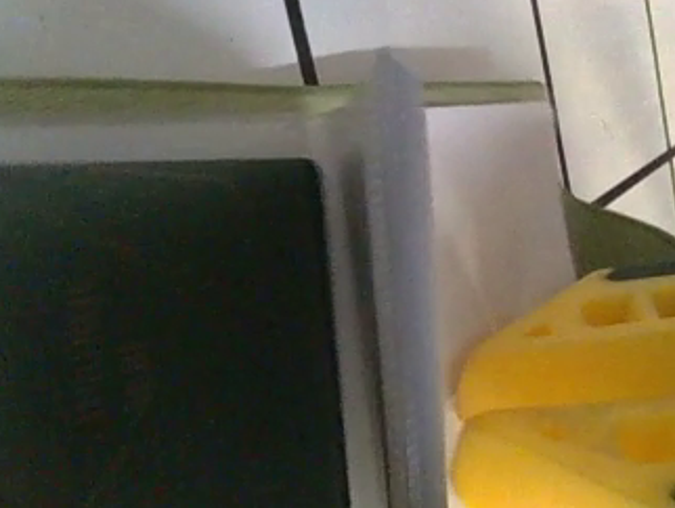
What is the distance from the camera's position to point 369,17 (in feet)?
0.525

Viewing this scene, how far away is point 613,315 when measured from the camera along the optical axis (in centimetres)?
15.4

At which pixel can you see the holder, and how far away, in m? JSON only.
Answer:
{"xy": [491, 185], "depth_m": 0.192}

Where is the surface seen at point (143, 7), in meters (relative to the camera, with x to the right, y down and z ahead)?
(-0.027, -0.034, 0.118)

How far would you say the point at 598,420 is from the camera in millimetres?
122

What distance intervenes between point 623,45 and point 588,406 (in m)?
0.181

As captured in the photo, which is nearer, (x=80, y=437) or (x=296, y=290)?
(x=80, y=437)

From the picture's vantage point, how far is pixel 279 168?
0.447 ft

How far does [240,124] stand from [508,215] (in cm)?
8.7

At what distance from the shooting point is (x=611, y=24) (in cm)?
26.3

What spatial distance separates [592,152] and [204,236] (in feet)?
0.516

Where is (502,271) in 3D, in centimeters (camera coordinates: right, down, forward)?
(3.9, 0.4, 19.2)

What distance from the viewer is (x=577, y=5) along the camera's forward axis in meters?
0.241

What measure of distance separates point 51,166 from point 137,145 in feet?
0.047

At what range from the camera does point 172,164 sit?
12.0cm

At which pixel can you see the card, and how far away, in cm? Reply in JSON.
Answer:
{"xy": [137, 397], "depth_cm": 10.7}

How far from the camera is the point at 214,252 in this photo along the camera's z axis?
0.122 meters

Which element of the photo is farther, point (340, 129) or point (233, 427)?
point (340, 129)

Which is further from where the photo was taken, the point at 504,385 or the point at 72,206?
the point at 504,385
